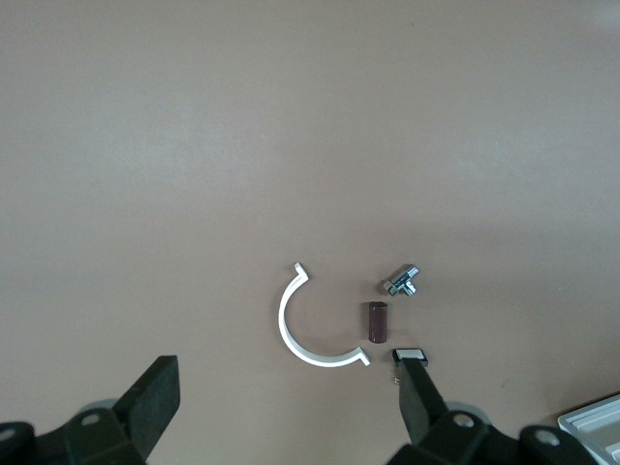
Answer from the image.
Prompt: how far away is the surface at (114, 442) from the camera in this shot
Answer in mm.
Response: 94 millimeters.

Prompt: How far does the camera sit from the surface at (329, 120) (mm)?
Response: 572 millimeters.

Prompt: What distance is the surface at (370, 386) from the camera at (mm)?
Response: 635 millimeters.

Prompt: How far does the camera sit from the surface at (366, 54) (mm)?
Response: 561 millimeters.

